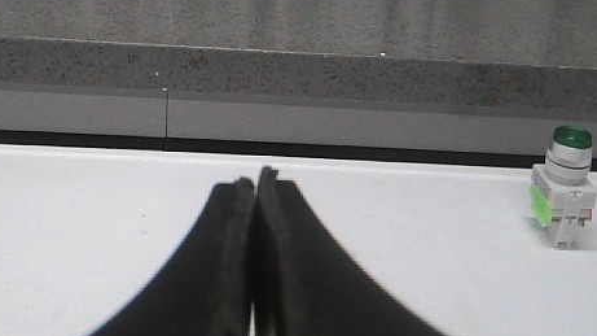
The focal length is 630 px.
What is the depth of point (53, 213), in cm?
45.0
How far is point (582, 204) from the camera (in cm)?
42.9
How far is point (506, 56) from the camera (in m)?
0.526
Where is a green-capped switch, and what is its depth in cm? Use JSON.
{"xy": [565, 205], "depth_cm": 43.0}
